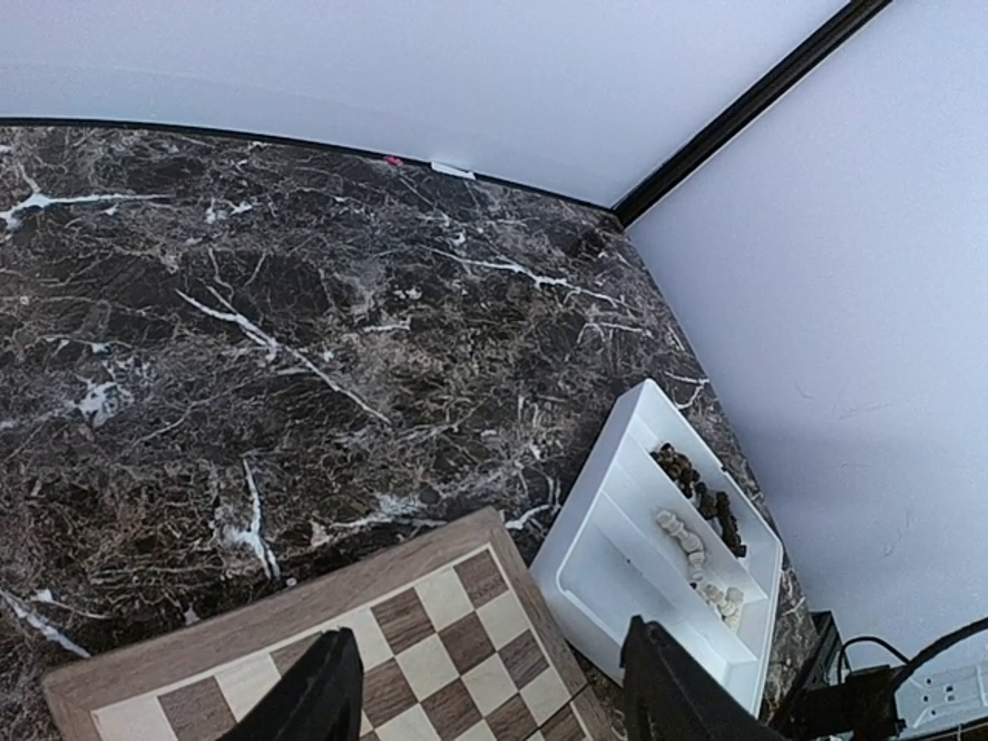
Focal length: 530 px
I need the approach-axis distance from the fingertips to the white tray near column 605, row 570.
0.240 metres
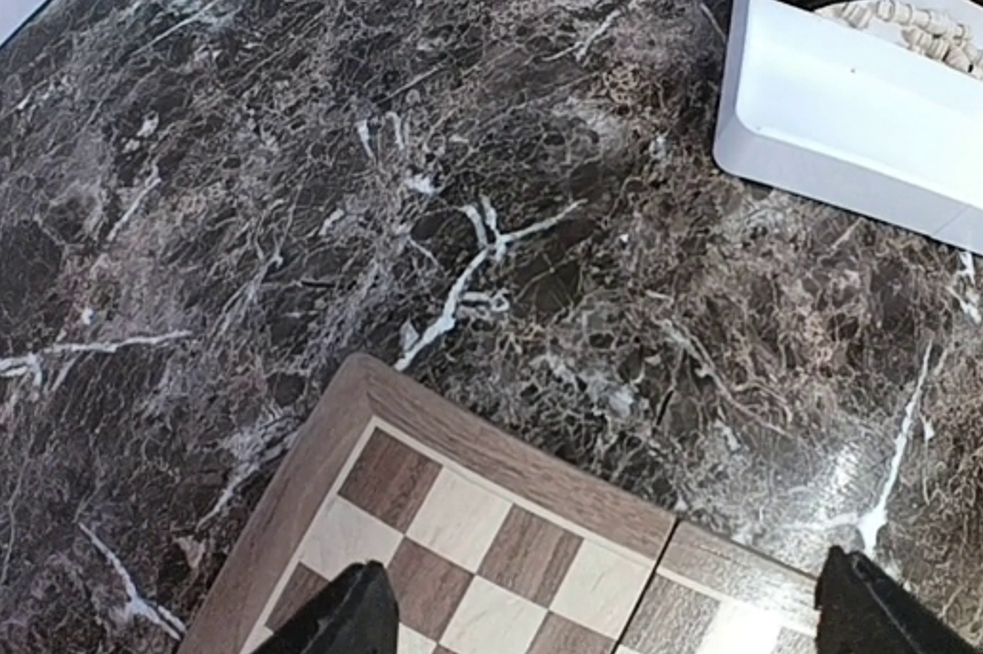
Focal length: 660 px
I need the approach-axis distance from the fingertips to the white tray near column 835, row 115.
0.294 metres
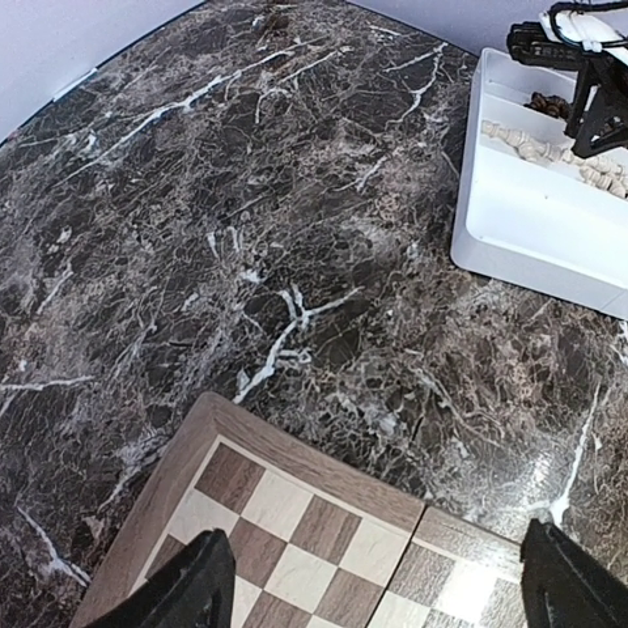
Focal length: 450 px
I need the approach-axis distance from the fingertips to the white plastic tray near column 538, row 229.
0.291 metres
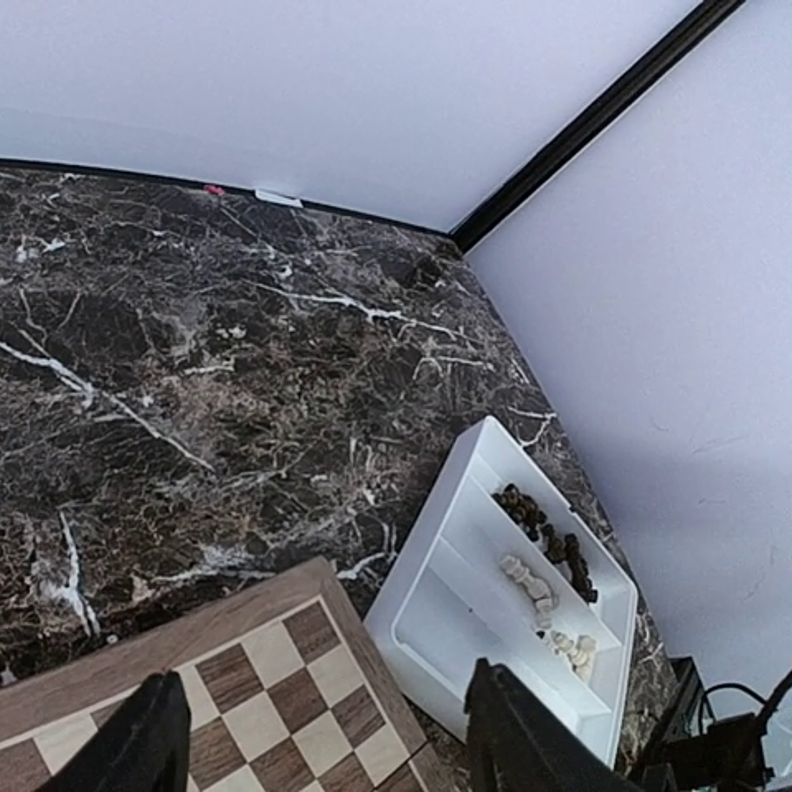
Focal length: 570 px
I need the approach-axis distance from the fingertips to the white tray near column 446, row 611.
0.245 metres
